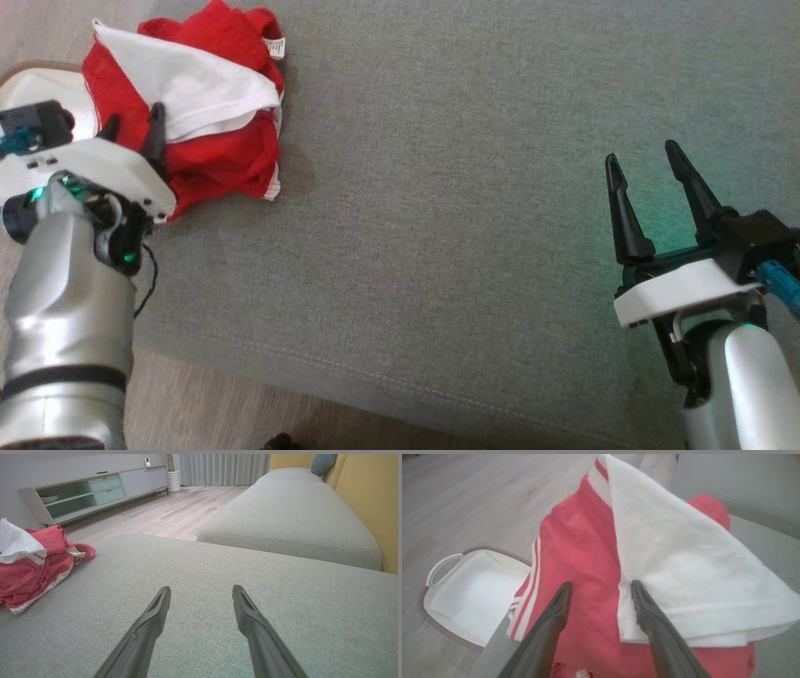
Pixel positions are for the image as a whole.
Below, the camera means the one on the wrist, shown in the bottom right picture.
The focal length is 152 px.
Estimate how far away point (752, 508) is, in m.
0.388
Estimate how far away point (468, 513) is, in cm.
70.4
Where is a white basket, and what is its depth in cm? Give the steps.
Location: (470, 597)
Edges: (443, 634), (492, 547)
Size in pixels = sqrt((492 - 443)^2 + (634 - 547)^2) = 100 px
Actual size ≈ 24.3 cm
Depth = focal length * actual size / size in pixels = 152 * 24.3 / 100 = 36.9 cm
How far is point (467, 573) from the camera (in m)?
0.422
